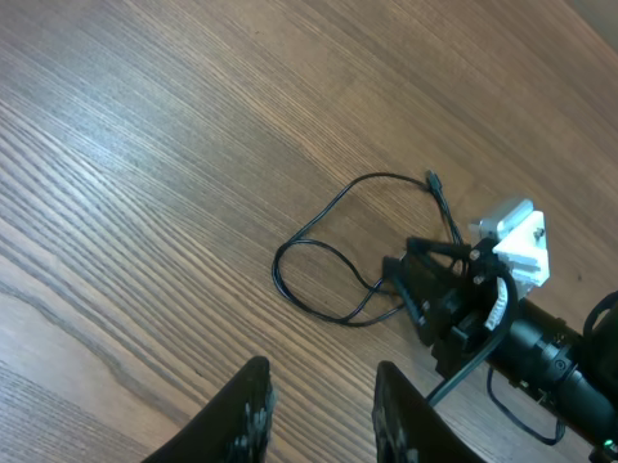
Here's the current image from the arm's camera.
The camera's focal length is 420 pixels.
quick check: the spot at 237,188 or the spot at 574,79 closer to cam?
The spot at 237,188.
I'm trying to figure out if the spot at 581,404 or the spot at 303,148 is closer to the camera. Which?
It's the spot at 581,404.
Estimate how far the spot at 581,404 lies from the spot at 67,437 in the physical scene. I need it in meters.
The distance is about 0.356 m.
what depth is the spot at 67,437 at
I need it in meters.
0.313 m from the camera.
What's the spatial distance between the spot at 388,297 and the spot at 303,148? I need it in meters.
About 0.161 m.
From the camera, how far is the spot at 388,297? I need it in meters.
About 0.391 m from the camera.
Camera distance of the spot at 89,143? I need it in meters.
It's about 0.341 m away.
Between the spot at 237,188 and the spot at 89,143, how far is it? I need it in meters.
The distance is about 0.121 m.
